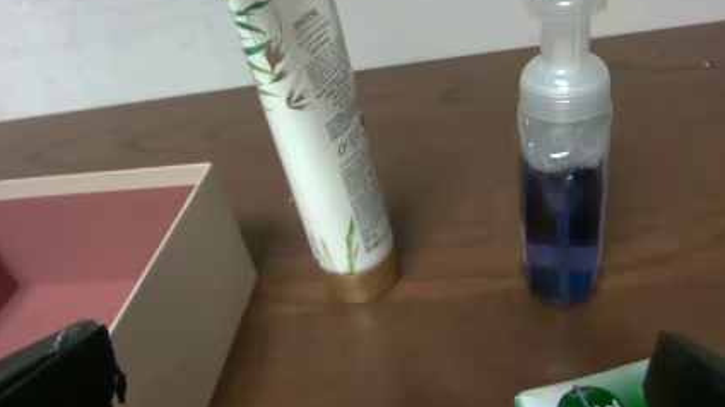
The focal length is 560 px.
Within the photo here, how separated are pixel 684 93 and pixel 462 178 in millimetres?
213

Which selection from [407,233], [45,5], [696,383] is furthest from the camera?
[45,5]

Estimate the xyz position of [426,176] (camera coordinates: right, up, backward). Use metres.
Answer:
(0.050, 0.021, -0.430)

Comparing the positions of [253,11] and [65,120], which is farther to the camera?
[65,120]

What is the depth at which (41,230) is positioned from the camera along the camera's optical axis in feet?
1.222

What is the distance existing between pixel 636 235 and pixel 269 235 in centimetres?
24.7

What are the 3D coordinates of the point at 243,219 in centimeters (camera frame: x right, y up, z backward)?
(-9.1, -1.2, -43.1)

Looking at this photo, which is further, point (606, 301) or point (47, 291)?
point (47, 291)

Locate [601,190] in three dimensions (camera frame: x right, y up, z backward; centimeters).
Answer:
(11.7, 0.6, -26.8)

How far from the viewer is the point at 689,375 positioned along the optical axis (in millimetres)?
82

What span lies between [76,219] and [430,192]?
242 millimetres

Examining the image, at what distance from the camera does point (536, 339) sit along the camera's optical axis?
0.965ft

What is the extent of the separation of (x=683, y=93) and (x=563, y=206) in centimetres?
27.1

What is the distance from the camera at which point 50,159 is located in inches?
22.90

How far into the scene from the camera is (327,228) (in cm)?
30.5

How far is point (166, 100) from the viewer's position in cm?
65.2

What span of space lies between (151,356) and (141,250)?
0.136 meters

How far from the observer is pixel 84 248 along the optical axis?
37.9cm

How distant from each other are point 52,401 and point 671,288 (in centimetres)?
30.7

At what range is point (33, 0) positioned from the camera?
0.597 meters

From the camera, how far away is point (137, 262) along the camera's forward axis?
381 mm

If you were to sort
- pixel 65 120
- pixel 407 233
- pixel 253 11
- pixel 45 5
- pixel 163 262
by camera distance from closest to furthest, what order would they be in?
pixel 253 11, pixel 163 262, pixel 407 233, pixel 45 5, pixel 65 120

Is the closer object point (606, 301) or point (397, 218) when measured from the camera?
point (606, 301)
